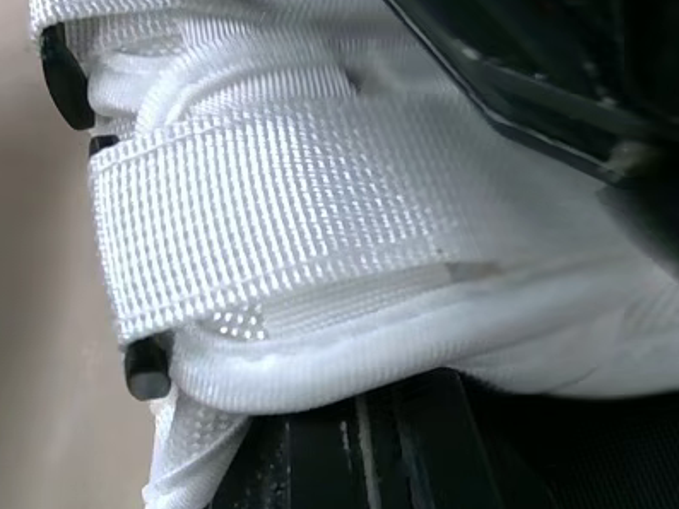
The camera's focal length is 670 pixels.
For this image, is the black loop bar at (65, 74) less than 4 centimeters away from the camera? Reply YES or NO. NO
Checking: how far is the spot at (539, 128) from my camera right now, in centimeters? Its depth is about 6.2 centimeters.
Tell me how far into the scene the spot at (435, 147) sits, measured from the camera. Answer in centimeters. Around 7.2 centimeters.
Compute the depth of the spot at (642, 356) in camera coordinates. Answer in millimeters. It's roughly 81 millimeters from the lens.
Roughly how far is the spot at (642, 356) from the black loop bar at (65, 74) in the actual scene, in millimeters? Somewhere around 89 millimeters.
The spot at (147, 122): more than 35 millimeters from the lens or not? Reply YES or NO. YES
